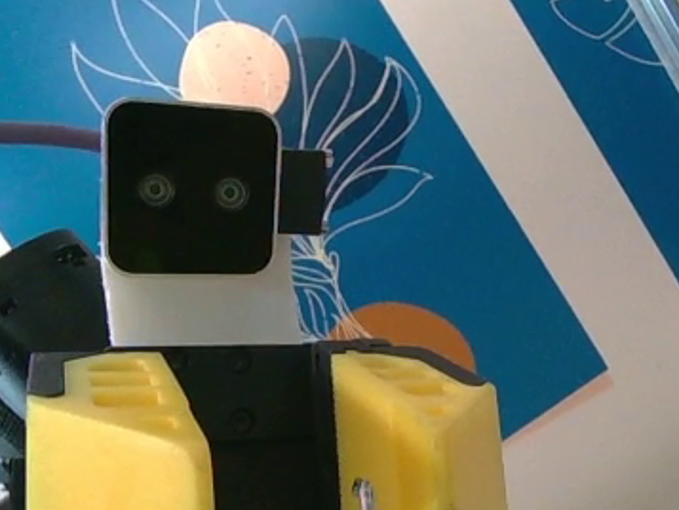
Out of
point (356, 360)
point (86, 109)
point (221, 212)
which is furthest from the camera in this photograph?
point (86, 109)

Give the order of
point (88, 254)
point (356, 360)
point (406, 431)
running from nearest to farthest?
point (406, 431), point (356, 360), point (88, 254)

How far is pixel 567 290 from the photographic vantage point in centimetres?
73.3

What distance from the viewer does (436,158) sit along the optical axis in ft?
2.389

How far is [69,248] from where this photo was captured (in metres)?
0.263

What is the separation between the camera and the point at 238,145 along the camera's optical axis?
19.0cm

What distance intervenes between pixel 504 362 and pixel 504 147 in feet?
0.687

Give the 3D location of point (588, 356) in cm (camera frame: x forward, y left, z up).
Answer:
(73.2, -24.9, -10.2)

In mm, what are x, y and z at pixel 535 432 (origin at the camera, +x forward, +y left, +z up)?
(725, -195, -177)

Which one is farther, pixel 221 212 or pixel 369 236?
pixel 369 236

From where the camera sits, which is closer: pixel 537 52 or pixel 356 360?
pixel 356 360

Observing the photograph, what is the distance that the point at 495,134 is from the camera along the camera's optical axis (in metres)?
0.733

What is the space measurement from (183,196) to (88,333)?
0.084 metres

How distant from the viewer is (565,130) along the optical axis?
0.738 meters

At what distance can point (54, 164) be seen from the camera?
70.2 centimetres

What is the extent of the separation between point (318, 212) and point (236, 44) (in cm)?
55.5

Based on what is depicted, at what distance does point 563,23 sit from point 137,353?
66.7cm

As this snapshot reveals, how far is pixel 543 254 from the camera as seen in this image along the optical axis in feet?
2.404

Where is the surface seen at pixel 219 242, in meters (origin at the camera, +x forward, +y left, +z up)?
(0.193, 0.030, 0.003)

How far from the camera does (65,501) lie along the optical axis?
10.8 centimetres

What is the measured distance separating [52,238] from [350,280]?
0.470 m

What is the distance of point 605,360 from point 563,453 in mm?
103

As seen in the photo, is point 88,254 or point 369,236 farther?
point 369,236
